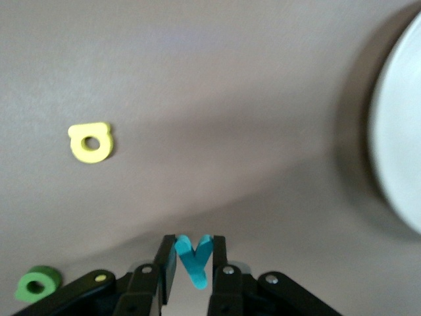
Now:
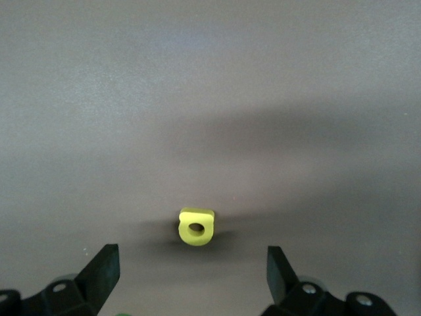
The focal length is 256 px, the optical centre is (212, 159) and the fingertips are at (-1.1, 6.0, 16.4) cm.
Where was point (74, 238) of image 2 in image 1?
out of view
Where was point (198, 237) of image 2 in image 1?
[92, 152]
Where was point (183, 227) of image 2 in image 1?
[74, 143]
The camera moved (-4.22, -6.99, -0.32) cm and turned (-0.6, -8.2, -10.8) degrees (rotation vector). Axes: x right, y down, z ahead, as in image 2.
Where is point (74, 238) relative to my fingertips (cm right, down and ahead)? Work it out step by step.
Match in image 1: out of view, so can't triangulate
Estimated depth ≈ 19.1 cm
Right of the camera = (x − centre x) × depth ÷ focal length = (74 − 212) × 19.1 ÷ 256 = -10.3 cm
Down from the camera = (y − centre y) × depth ÷ focal length = (238 − 159) × 19.1 ÷ 256 = 5.9 cm
From the fingertips = (right, down, depth) − fingertips = (-10.3, 5.9, 19.1) − (-1.1, 6.0, 16.4) = (-9.2, -0.1, 2.7) cm
Would the fingertips close on that exact spot? no
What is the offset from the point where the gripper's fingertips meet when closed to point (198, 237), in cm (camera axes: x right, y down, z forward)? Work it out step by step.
Match in image 1: (92, 152)
Lens distortion: small
Corrected for the turn = (92, 152) rotated by (0.6, 8.2, 10.8) degrees = (137, 132)
Parallax in y = 132 − 237 = -105 px
Pixels from centre = 132 − 159 = -27 px
Depth = (focal length × move down − pixels from centre × move ahead) ÷ parallax = (256 × (-6.99) − (-27) × (-0.32)) ÷ (-105) = (-1789.44 − 8.64) ÷ (-105) = -1798.08 ÷ (-105) = 17.1 cm
Right of the camera = (x − centre x) × depth ÷ focal length = (198 − 212) × 17.1 ÷ 256 = -0.9 cm
Down from the camera = (y − centre y) × depth ÷ focal length = (237 − 159) × 17.1 ÷ 256 = 5.2 cm
From the fingertips = (right, down, depth) − fingertips = (-0.9, 5.2, 17.1) − (-1.1, 6.0, 16.4) = (0.2, -0.8, 0.7) cm
Would the fingertips close on that exact spot? maybe
